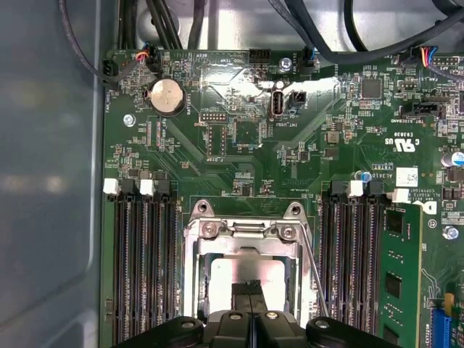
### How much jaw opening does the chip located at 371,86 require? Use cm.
1.1

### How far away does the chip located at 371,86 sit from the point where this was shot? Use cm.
17.1

